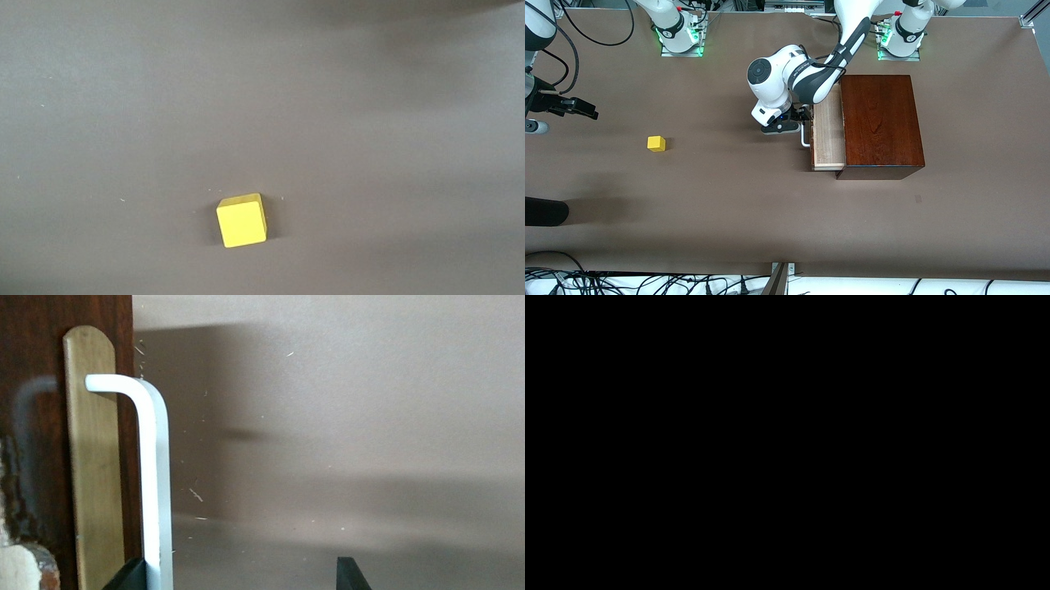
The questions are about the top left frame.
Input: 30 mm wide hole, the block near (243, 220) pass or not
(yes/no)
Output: No.
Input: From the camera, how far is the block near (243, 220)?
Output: 475 mm from the camera.
